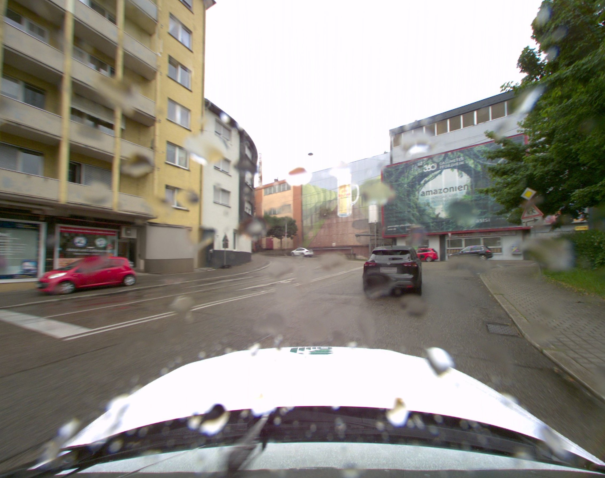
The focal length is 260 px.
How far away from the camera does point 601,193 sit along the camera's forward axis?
6.39m

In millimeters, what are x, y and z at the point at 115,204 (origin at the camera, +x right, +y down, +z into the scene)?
(-9813, -1800, 13865)

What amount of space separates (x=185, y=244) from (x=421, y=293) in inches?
659

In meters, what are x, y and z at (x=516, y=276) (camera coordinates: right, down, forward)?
(9.09, 1.55, 10.72)

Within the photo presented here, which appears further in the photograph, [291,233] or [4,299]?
[291,233]

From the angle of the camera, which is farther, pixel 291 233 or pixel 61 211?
pixel 291 233

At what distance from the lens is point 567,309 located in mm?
5428

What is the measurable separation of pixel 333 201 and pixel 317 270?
117 ft

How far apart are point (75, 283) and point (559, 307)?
16.4 meters

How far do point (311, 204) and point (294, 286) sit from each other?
45809mm

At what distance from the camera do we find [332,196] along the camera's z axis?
5210cm

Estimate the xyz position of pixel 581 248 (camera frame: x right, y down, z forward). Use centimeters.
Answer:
(1142, 39, 1033)

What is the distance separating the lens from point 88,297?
10.7m

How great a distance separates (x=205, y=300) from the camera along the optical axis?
8.15 m

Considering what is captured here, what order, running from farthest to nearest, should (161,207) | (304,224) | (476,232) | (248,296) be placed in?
(304,224) → (476,232) → (161,207) → (248,296)

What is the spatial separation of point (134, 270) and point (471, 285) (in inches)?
603

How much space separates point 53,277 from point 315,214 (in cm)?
4622

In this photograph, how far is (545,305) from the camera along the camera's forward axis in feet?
19.3

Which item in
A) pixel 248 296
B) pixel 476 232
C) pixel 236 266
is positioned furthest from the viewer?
pixel 476 232

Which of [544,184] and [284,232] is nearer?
[544,184]

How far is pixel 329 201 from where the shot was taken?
52.5m

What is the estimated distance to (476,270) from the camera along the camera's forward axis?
45.2 feet

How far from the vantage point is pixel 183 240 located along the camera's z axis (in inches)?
743
